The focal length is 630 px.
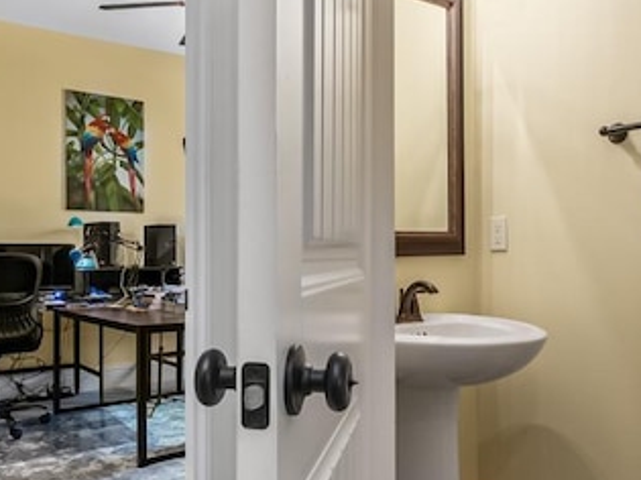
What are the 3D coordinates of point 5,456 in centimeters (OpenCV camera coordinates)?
(-163, 113, 328)

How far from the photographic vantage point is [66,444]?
348cm

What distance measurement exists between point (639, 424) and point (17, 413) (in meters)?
3.72

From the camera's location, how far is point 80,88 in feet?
15.3

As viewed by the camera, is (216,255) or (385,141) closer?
(385,141)

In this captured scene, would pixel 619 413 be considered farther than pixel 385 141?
Yes

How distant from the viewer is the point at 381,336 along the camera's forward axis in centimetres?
127

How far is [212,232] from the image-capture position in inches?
64.9

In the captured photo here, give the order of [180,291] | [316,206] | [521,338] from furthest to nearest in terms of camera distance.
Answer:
[180,291], [521,338], [316,206]

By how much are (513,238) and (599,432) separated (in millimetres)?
643

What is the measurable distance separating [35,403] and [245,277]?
12.8 feet

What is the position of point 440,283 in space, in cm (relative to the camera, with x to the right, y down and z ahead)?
(40, 14, 205)

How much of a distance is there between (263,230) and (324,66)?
30 cm

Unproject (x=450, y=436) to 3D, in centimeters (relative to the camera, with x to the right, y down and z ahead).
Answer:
(36, 55, 174)

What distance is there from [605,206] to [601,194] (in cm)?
4

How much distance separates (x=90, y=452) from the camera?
334cm

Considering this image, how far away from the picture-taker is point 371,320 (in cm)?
123

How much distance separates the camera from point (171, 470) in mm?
3068

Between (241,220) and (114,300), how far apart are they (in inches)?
146

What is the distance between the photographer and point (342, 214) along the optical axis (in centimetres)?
95

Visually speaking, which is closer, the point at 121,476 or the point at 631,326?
the point at 631,326

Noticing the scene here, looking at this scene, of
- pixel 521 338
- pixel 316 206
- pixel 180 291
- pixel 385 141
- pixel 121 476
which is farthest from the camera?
pixel 180 291

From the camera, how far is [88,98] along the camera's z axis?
4.70 metres
